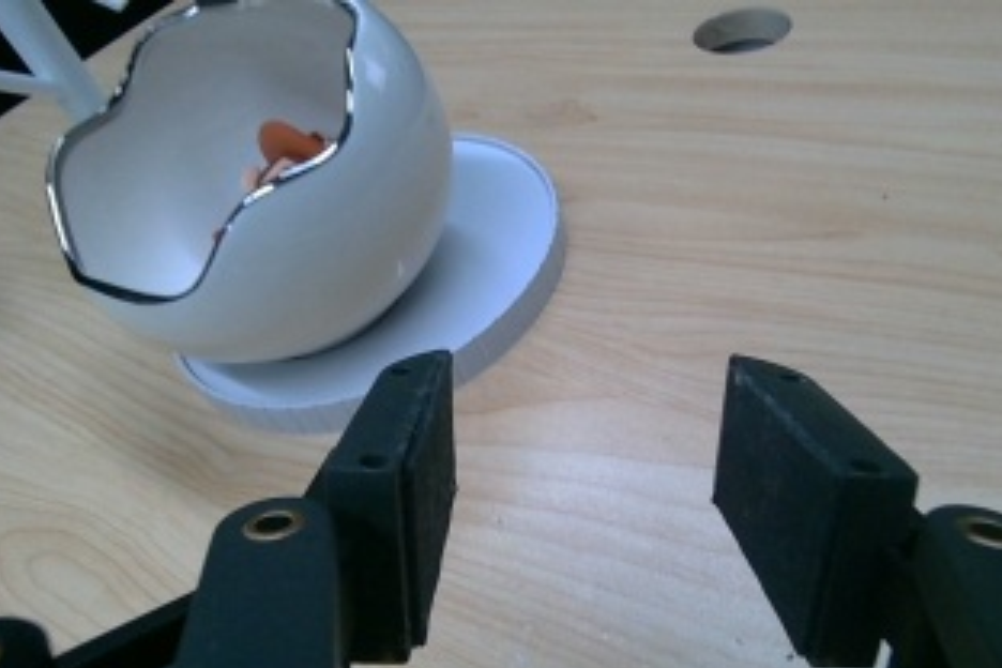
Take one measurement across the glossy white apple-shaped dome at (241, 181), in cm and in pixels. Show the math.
Physical span ≈ 13.6 cm
Edges: (49, 181), (448, 181)
Span in the image = 448 - 49 = 399 px
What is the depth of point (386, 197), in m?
0.204
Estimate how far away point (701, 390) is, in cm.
22.2
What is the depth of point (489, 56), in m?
0.408
